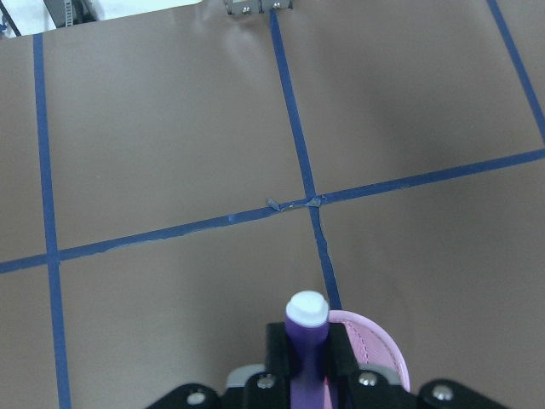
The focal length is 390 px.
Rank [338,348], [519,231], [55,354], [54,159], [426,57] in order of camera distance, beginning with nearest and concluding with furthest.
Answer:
[338,348] → [55,354] → [519,231] → [54,159] → [426,57]

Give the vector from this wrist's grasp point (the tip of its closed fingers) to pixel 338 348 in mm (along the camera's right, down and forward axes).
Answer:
(8, -11, -32)

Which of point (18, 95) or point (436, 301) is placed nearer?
point (436, 301)

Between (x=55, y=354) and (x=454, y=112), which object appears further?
(x=454, y=112)

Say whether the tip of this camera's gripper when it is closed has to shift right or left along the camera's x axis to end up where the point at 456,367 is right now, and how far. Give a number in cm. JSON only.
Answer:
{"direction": "right", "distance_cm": 14.8}

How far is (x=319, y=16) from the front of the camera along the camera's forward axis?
45.3cm

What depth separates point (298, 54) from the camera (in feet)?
1.444

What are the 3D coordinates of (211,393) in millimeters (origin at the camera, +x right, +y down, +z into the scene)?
(-16, 49, 102)

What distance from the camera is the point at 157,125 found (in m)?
0.418

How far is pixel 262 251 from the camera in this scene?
0.380 meters

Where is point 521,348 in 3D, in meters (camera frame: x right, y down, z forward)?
(0.222, 0.128, 0.353)

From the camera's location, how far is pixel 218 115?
16.55 inches

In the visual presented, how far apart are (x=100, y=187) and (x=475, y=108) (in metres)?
0.400

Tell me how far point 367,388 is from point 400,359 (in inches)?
8.82

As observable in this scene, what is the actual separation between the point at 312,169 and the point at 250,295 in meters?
0.139

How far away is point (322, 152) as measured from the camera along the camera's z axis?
1.339 ft

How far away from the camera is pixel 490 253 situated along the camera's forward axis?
37.7 centimetres

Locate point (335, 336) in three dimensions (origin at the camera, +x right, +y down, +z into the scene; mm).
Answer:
(21, 45, 136)

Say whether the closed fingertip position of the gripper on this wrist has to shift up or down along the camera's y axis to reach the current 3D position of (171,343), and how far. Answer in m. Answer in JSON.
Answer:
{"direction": "down", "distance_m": 0.067}

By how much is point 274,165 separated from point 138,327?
0.202 meters

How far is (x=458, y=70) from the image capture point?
0.434 metres

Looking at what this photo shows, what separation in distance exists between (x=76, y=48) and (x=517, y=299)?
52.7 centimetres

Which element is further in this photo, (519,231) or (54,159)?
(54,159)

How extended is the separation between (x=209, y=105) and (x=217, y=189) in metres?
0.096

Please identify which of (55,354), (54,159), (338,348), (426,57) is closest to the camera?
(338,348)

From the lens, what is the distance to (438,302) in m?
0.365

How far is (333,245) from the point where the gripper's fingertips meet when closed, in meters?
0.226
